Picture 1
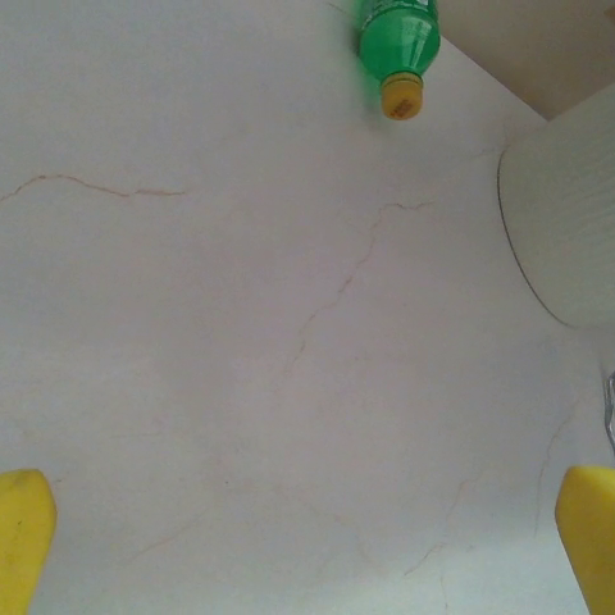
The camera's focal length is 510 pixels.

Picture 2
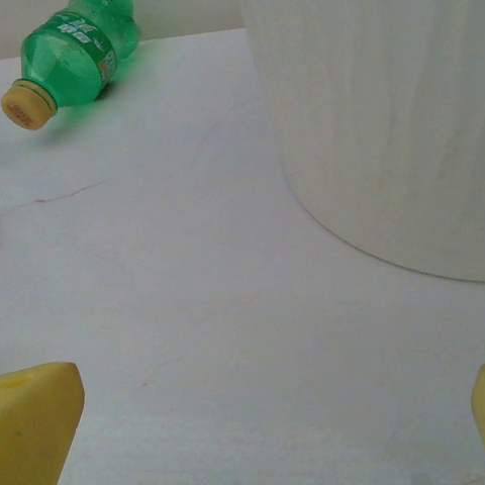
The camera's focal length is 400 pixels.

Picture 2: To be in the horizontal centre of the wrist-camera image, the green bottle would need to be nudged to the right.
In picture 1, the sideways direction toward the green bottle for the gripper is right.
